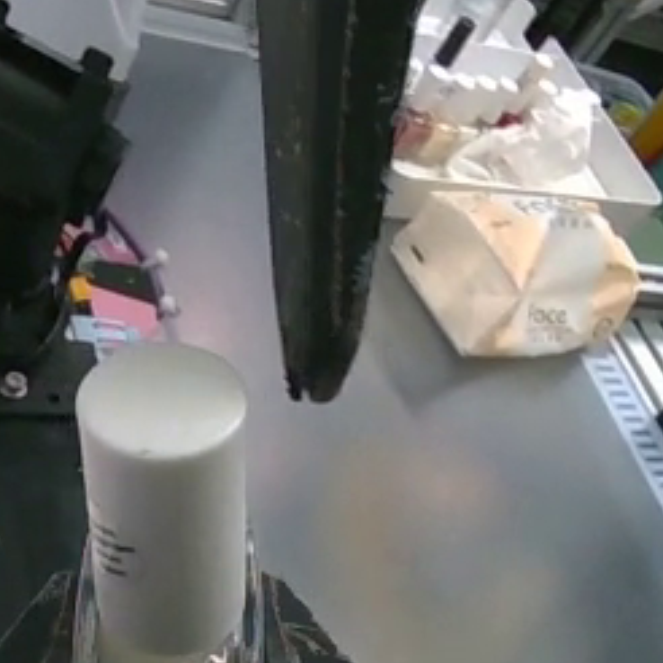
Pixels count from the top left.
the bottle seen at [168, 594] depth value (millimetres) = 104
true width of the white cap seen at [163, 408] (millimetres) = 15
